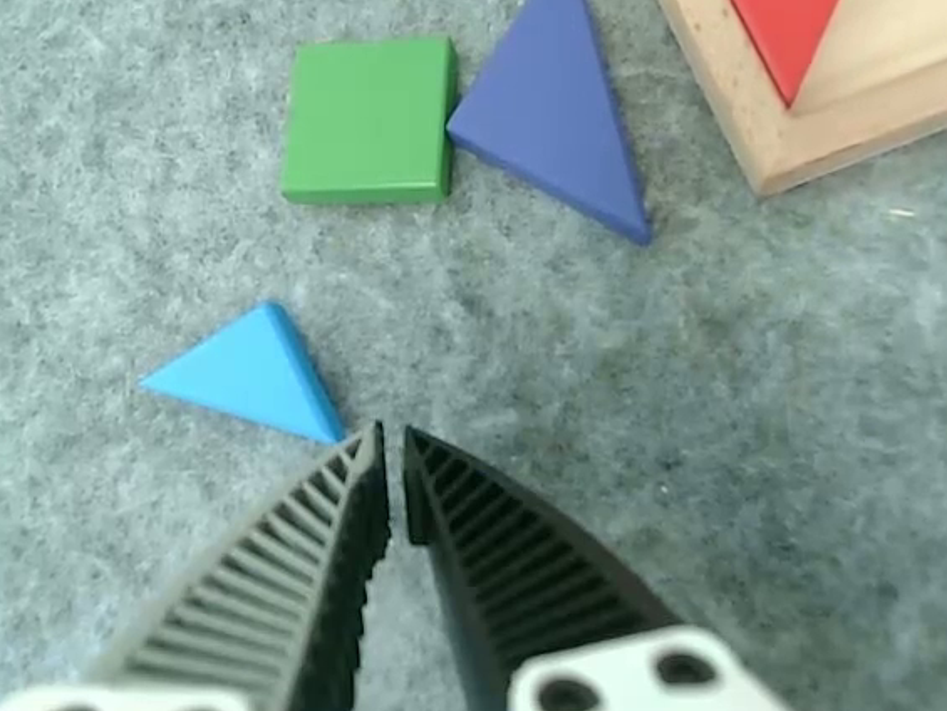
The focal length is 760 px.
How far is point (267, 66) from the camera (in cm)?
17.6
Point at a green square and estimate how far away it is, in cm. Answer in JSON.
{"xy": [371, 116], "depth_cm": 16.1}
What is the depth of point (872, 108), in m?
0.141
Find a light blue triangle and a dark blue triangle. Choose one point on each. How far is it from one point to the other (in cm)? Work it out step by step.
Light blue triangle: at (245, 374), depth ≈ 15.0 cm
Dark blue triangle: at (553, 96), depth ≈ 15.5 cm
Gap across the image ≈ 8.3 cm
Depth gap = 15.5 − 15.0 = 0.5 cm
Total distance = √(gap across the image² + depth gap²) = √(8.3² + 0.5²) = 8.3 cm
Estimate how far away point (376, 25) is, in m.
0.174
